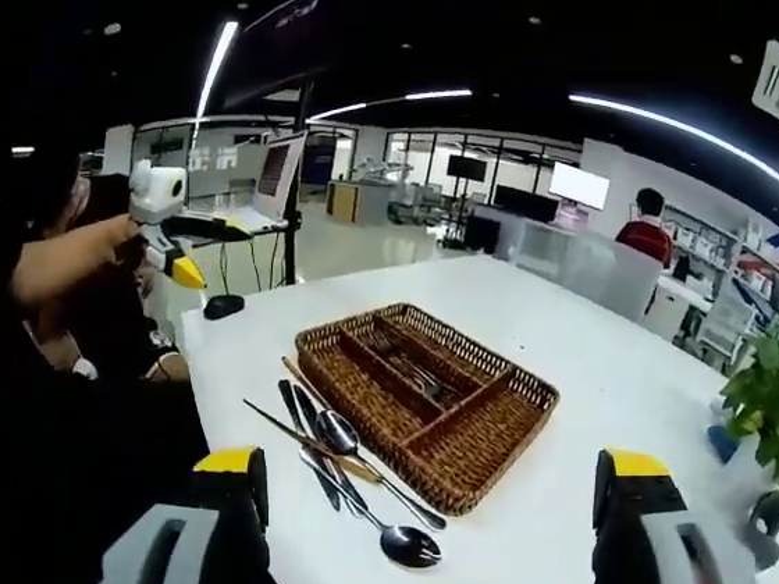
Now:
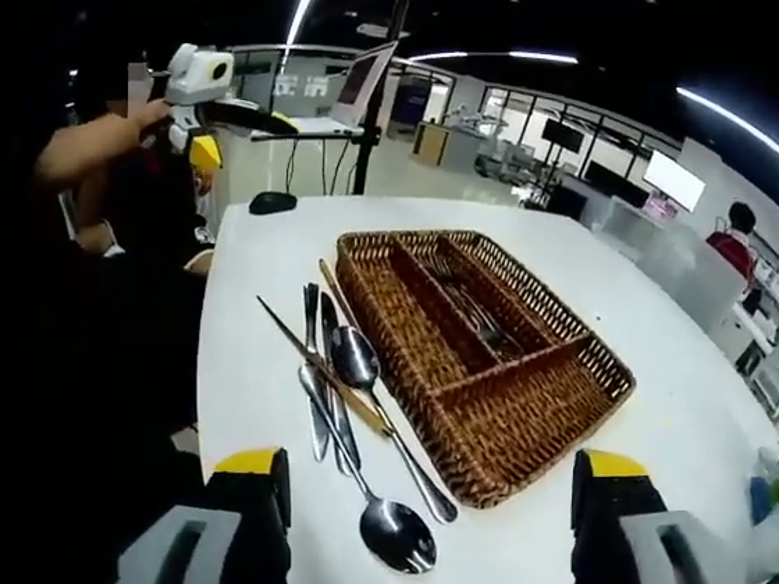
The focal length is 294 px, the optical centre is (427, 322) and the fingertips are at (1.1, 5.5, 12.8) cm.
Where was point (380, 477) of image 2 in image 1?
[384, 511]
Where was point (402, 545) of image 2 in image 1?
[414, 551]
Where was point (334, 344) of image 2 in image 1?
[321, 427]
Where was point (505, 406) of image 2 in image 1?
[458, 440]
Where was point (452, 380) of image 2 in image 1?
[413, 431]
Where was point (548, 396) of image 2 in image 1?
[490, 424]
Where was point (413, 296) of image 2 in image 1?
[366, 373]
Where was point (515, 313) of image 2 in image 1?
[448, 367]
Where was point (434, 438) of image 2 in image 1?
[412, 476]
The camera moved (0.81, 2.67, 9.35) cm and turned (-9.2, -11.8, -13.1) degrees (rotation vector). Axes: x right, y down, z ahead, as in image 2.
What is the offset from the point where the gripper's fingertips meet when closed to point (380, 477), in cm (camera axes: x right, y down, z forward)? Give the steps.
Match in image 1: (384, 511)
Lens distortion: too large to triangulate
Estimated depth ≈ 20.4 cm
Right of the camera ≈ -3.6 cm
Down from the camera ≈ 12.1 cm
From the fingertips = (right, down, depth) − fingertips = (-3.6, 12.1, 20.4) − (1.1, 5.5, 12.8) = (-4.7, 6.6, 7.6) cm
Is that point where the fingertips would close? no
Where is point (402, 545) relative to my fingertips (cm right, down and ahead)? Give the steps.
Match in image 1: (414, 551)
Lens distortion: too large to triangulate
Estimated depth ≈ 15.0 cm
Right of the camera ≈ -1.6 cm
Down from the camera ≈ 14.6 cm
From the fingertips = (right, down, depth) − fingertips = (-1.6, 14.6, 15.0) − (1.1, 5.5, 12.8) = (-2.7, 9.1, 2.2) cm
Is that point where the fingertips would close? no
